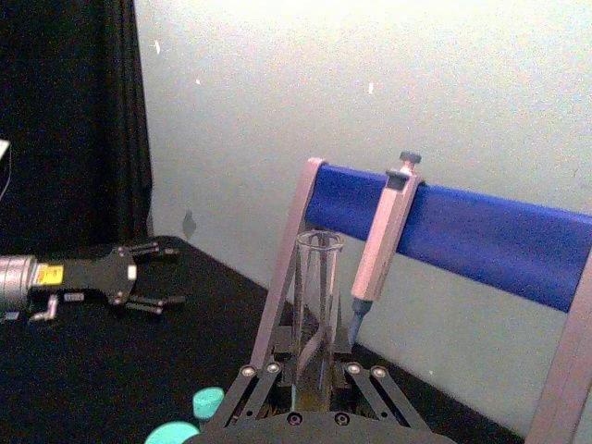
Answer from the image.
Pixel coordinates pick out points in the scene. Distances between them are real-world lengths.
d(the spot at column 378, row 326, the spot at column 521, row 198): 25 centimetres.
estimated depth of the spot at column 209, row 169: 78 centimetres.
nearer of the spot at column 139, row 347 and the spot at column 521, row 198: The spot at column 521, row 198.
